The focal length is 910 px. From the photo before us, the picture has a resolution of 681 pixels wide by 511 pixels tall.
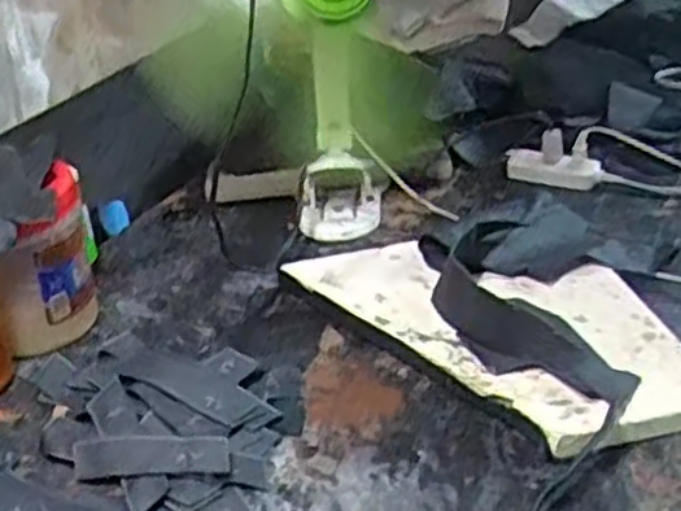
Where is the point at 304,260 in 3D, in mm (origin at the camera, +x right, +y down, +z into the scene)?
(-35, 4, 876)

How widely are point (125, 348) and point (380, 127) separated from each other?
1.226 ft

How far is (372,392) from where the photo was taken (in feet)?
2.351

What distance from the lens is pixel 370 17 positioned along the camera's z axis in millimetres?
1175

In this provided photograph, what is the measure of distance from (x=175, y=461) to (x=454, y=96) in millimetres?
571

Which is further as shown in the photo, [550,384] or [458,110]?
[458,110]

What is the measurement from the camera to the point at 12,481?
2.114 feet

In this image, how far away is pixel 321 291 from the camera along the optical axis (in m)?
0.827

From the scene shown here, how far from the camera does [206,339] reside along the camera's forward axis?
806 millimetres

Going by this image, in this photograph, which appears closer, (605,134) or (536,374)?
(536,374)

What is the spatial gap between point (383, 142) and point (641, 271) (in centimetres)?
30.4

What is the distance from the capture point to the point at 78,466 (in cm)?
66.1

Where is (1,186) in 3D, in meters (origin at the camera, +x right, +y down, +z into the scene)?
(-0.286, -0.059, 0.768)

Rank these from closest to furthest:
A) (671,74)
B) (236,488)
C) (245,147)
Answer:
(236,488) < (245,147) < (671,74)

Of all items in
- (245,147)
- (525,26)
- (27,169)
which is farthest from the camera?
(525,26)

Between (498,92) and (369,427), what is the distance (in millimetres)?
609

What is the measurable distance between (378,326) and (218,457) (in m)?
0.193

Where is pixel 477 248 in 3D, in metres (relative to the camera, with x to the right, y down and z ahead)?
(0.126, -0.007, 0.837)

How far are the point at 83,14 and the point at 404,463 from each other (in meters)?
0.594

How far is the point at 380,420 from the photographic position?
2.245ft

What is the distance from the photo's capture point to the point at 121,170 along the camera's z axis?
105.9 centimetres

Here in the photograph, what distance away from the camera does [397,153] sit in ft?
3.286

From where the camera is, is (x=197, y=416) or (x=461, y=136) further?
(x=461, y=136)
